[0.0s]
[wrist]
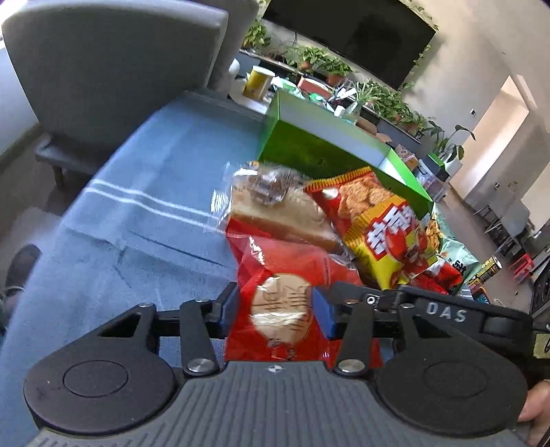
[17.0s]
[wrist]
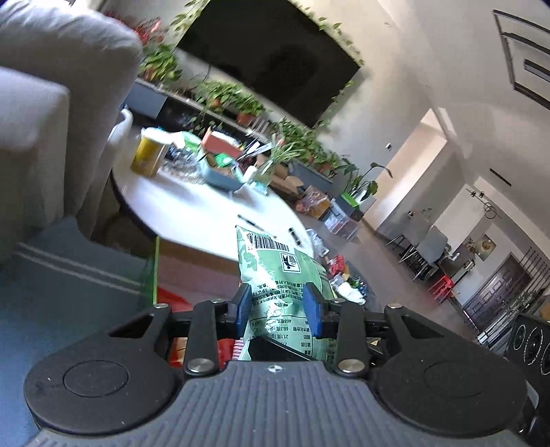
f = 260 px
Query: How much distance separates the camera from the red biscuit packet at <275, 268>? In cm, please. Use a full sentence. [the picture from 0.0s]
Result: The image puts the red biscuit packet at <275, 268> at a depth of 15.7 centimeters.
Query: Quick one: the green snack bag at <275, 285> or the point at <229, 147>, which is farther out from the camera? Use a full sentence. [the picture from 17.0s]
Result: Of the point at <229, 147> and the green snack bag at <275, 285>, the one farther from the camera is the point at <229, 147>.
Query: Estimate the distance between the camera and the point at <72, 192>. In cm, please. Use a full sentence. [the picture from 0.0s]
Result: The point at <72, 192> has a depth from the camera of 72.6 centimeters.
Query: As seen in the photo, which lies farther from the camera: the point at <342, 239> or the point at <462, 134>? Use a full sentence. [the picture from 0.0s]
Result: Seen from the camera, of the point at <342, 239> and the point at <462, 134> the further one is the point at <462, 134>.
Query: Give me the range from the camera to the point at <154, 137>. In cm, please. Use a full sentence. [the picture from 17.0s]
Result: From the lens, the point at <154, 137> is about 57.4 centimeters away.
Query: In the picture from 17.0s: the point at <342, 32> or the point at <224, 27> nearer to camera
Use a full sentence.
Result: For the point at <342, 32> versus the point at <224, 27>, closer to the camera is the point at <224, 27>.
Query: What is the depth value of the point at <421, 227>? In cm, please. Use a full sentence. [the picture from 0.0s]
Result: In camera coordinates, the point at <421, 227> has a depth of 23.2 centimeters.
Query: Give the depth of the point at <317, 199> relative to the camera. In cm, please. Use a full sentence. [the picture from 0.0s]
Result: The camera sees the point at <317, 199> at a depth of 25.7 centimeters.
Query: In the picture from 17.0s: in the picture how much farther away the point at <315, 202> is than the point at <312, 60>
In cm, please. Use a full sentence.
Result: How much farther the point at <315, 202> is than the point at <312, 60> from the camera: 60.3 centimeters.
